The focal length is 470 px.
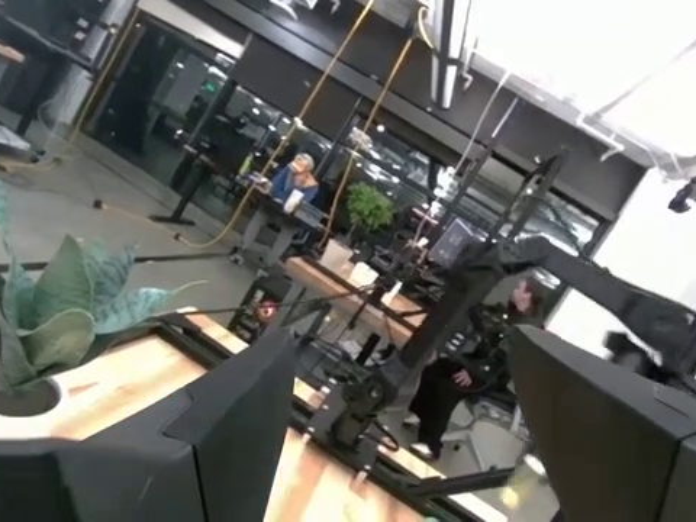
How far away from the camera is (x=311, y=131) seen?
4.510 m

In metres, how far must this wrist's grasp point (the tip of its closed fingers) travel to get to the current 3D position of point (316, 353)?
2.870

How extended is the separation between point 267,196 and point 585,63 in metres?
2.786

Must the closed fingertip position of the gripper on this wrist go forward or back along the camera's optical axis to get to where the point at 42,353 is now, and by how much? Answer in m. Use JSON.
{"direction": "forward", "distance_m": 0.276}

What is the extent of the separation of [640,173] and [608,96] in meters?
0.930

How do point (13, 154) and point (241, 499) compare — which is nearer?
point (241, 499)

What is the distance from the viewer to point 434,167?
4510 millimetres

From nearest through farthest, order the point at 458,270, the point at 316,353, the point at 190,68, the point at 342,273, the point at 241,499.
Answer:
1. the point at 241,499
2. the point at 458,270
3. the point at 342,273
4. the point at 316,353
5. the point at 190,68

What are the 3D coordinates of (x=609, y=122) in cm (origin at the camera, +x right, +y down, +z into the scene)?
(237.8, -125.9, 420.5)

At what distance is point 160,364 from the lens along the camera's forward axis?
73.2 cm

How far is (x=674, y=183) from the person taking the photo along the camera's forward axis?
4.039m

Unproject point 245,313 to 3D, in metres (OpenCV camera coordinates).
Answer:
(-0.598, 0.310, 2.759)

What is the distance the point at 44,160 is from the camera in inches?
156.81

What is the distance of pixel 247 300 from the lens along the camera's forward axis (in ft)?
9.182

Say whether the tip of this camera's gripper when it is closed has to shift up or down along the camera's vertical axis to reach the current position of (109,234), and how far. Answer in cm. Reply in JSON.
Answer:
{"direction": "up", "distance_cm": 21.7}

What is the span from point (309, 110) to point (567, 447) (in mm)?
4714

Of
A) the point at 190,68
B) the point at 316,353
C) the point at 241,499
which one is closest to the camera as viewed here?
the point at 241,499

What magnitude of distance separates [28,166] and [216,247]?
1.634 meters

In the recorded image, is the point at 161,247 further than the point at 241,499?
Yes

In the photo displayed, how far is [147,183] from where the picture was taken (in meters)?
4.680

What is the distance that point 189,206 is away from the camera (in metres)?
4.670

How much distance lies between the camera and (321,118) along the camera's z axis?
4525 mm

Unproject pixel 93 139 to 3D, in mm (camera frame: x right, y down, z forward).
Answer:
(-2538, -1206, 4710)

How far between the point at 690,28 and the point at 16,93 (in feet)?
15.915

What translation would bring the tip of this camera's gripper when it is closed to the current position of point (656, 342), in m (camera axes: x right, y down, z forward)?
(0.359, 0.079, 0.444)

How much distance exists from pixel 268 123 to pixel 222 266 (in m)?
1.426

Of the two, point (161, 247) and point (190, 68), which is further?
point (190, 68)
